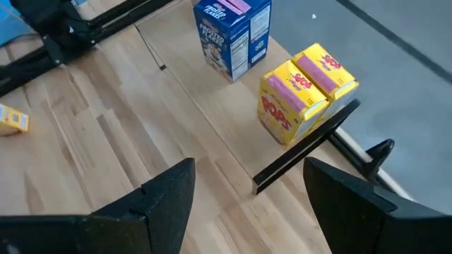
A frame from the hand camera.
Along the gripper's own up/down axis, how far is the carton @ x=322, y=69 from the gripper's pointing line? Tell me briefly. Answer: Jog 2.5 centimetres up.
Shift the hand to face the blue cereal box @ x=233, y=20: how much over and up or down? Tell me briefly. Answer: That's 0.8 centimetres left and 8.1 centimetres up.
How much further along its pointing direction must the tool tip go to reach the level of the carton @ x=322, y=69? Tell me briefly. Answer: Roughly 17.4 centimetres.
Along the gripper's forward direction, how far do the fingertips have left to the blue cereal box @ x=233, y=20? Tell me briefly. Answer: 23.5 centimetres along the approach axis.
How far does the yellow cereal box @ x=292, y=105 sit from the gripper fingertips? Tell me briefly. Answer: The yellow cereal box @ x=292, y=105 is 16.3 centimetres away.
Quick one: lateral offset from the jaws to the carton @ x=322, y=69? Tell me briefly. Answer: Best guess: 9.4 centimetres right.
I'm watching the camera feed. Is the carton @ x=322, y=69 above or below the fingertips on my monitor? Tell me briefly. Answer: The carton @ x=322, y=69 appears above the fingertips in the picture.
